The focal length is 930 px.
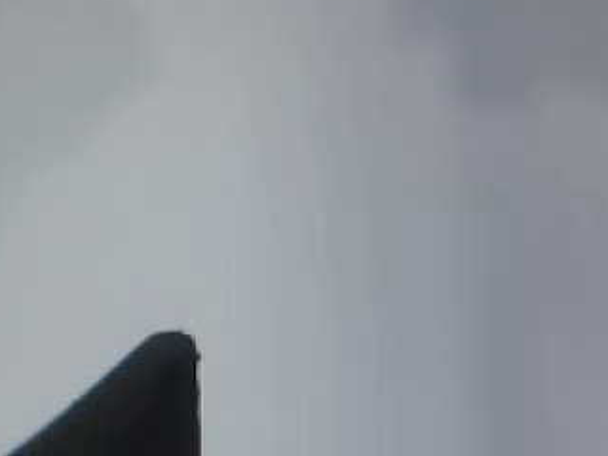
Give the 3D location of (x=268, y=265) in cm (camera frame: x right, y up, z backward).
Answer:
(-1.0, -1.1, -28.4)

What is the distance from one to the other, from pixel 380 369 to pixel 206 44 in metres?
0.111

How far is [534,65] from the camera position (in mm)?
281

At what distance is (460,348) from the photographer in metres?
0.286

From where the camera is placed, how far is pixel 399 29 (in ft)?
0.920

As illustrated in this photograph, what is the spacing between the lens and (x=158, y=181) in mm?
283

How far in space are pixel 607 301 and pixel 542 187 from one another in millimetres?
41

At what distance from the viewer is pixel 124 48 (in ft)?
0.920

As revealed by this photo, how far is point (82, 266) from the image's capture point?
0.284m

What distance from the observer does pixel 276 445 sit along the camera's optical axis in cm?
28.8

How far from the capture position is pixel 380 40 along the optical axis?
28.0cm

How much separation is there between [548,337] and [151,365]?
0.200 meters

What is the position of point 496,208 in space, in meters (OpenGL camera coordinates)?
(0.059, 0.006, -0.284)

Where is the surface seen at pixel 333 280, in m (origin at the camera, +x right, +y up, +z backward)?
(0.009, -0.016, -0.285)

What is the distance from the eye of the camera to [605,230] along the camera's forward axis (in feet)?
0.933

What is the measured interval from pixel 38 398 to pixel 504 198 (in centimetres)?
14.9

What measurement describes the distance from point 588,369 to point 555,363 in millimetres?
10

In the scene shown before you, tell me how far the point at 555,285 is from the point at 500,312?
1.9 cm
